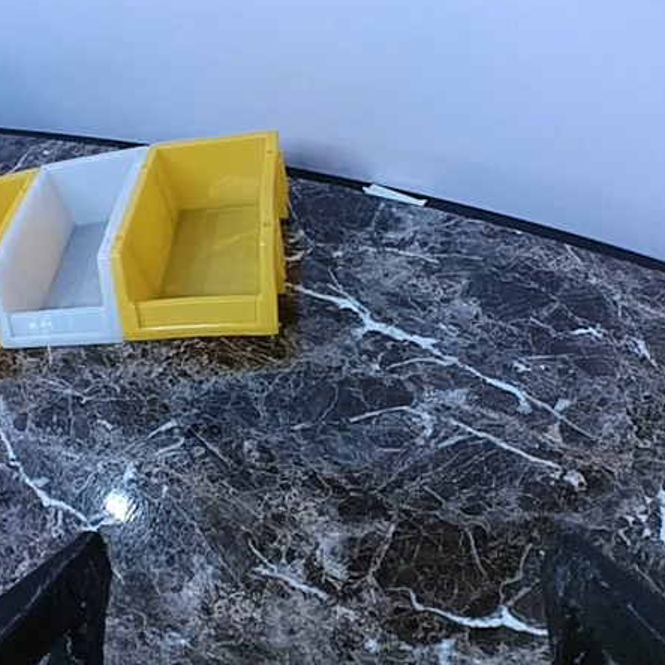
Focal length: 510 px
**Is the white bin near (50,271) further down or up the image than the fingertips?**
Up

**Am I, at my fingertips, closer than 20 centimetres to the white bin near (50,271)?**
Nope

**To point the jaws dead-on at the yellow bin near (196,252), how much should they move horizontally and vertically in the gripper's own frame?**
11.7 centimetres left, then 6.3 centimetres down

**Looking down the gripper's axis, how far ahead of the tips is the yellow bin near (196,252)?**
36.7 centimetres

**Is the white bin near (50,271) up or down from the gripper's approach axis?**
Down

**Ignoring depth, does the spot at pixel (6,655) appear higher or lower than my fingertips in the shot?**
Lower

